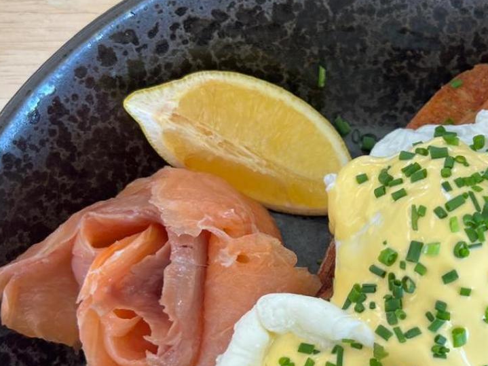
Find the depth of the smoked salmon slice at (149, 284). Use a full sentence.

The camera depth at the smoked salmon slice at (149, 284) is 32.5 centimetres.

Pick the farther one: the eggs benedict dish or the spot at (199, 14). Use a full sentence.

Comparing the spot at (199, 14) and the eggs benedict dish, the more distant object is the spot at (199, 14).

distance camera the lemon wedge
Use a full sentence.

Measured from the camera, the lemon wedge is 33.4 centimetres away.

Would you say the spot at (334, 114) or the spot at (435, 277) is farther from the camera? Use a full sentence.

Of the two, the spot at (334, 114) and the spot at (435, 277), the farther is the spot at (334, 114).

